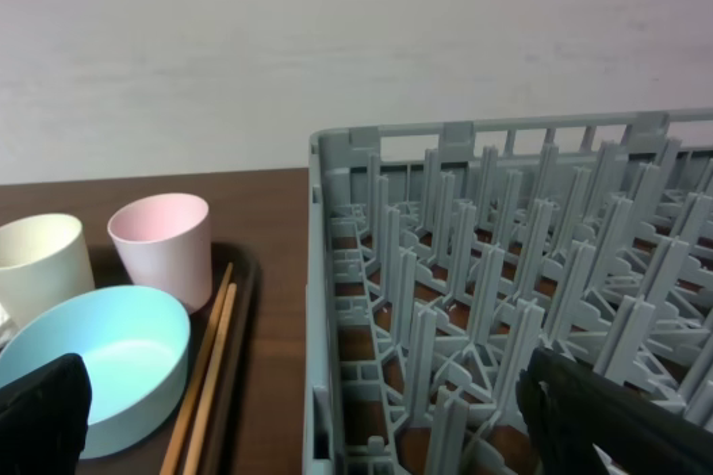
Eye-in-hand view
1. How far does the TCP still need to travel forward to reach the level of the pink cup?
Something like 27.1 centimeters.
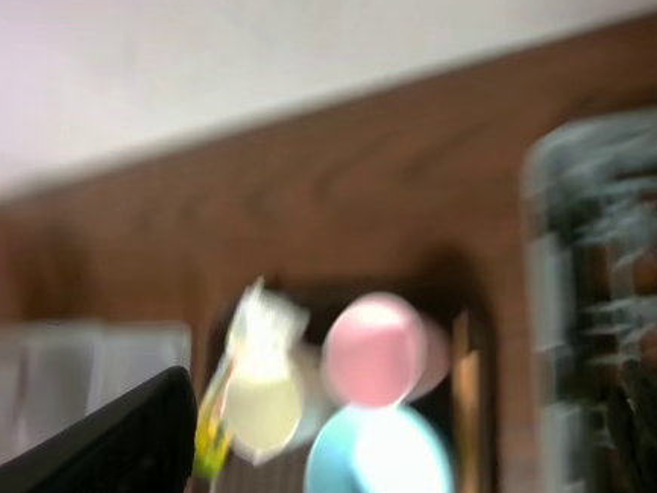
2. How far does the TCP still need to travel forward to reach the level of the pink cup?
Something like 21.3 centimeters.
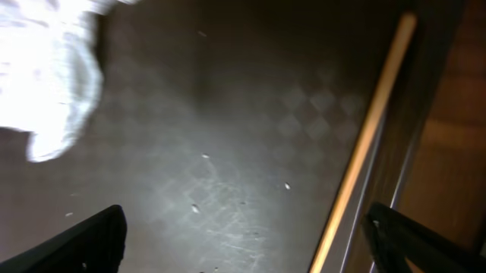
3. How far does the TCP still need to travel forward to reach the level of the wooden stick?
Something like 7.4 centimeters.
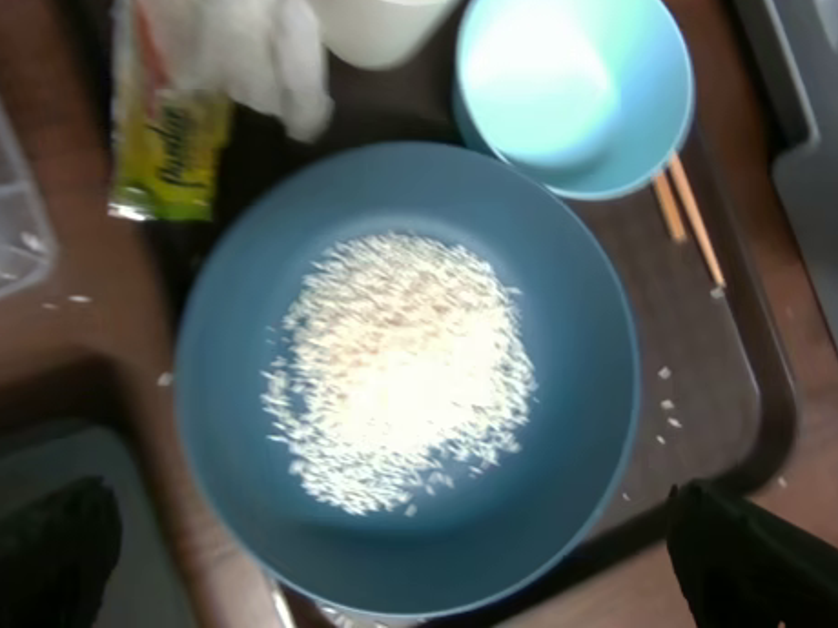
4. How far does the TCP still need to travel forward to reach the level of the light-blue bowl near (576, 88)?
Something like 27.4 centimeters.
